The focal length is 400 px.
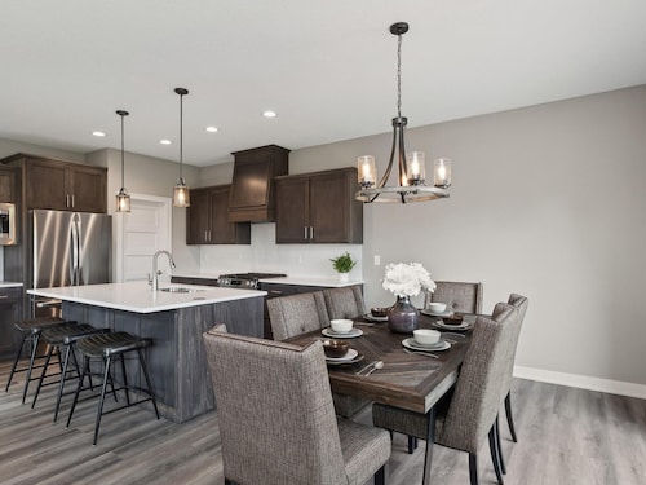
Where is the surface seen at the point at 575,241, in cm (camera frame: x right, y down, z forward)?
(226, -1, 361)

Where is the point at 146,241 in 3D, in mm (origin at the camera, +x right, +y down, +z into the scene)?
(-2662, -14, 6048)

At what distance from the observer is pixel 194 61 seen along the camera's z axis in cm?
298

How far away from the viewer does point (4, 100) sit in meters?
3.72

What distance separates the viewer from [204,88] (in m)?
3.48

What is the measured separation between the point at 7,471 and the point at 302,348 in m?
2.22

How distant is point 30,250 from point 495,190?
16.9 feet

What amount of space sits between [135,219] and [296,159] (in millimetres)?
2542

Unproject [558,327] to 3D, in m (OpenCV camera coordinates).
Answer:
(2.17, 0.79, 3.68)

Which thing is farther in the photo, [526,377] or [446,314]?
[526,377]

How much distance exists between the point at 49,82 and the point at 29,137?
2.08 m

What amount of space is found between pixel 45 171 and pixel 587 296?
5955 mm

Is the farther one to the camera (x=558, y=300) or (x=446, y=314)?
(x=558, y=300)

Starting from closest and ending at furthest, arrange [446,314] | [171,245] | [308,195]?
[446,314]
[308,195]
[171,245]

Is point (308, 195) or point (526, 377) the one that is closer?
point (526, 377)

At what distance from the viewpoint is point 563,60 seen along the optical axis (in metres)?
2.97

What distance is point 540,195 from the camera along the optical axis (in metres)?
3.79

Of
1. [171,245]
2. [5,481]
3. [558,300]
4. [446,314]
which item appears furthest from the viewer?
[171,245]

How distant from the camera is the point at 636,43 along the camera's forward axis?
8.94ft

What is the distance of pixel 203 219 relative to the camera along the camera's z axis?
6253 millimetres

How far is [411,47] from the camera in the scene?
9.11ft

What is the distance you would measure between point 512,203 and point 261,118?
2.67 metres

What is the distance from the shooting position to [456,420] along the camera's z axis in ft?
5.85
